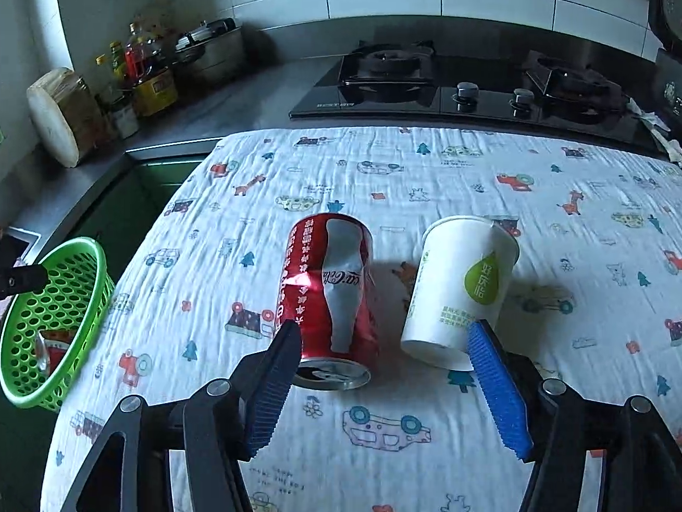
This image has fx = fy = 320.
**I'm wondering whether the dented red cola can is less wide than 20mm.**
no

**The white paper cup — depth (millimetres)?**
185mm

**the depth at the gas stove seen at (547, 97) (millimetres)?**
552mm

